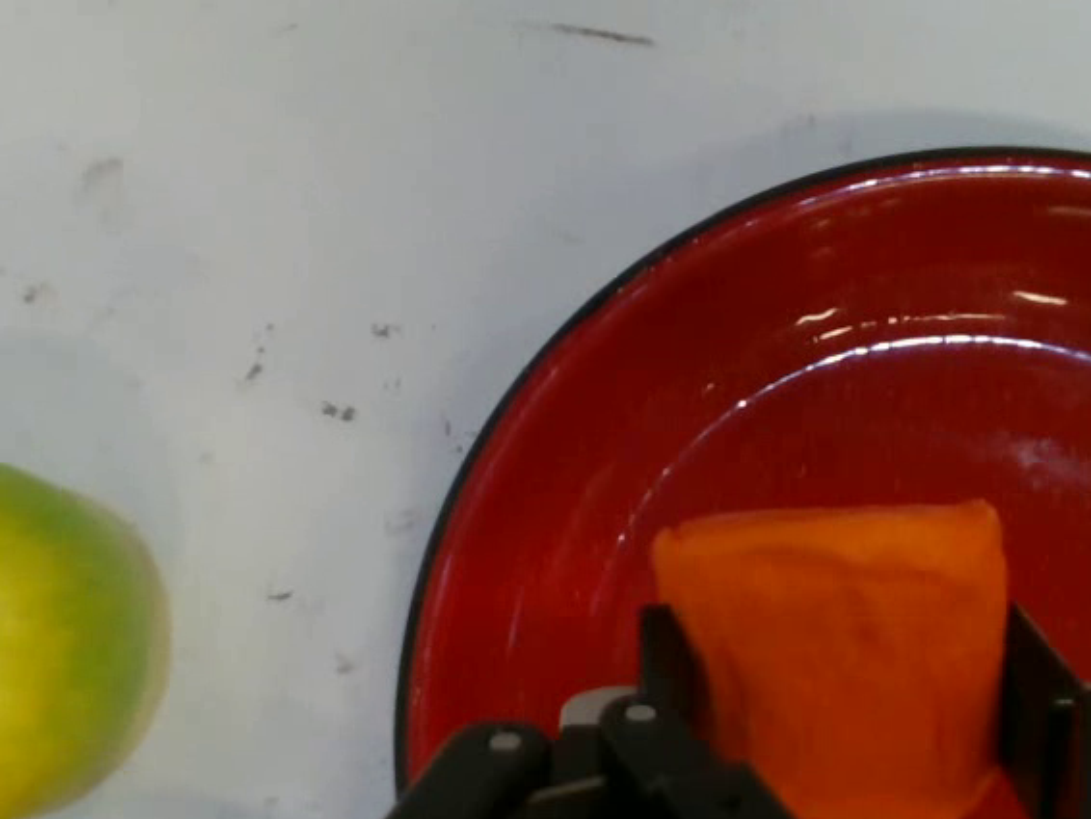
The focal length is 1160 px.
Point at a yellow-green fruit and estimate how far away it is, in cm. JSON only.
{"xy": [68, 646], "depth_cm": 24.0}
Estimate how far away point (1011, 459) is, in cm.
27.6
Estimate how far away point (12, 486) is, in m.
0.251
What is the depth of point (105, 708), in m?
0.253
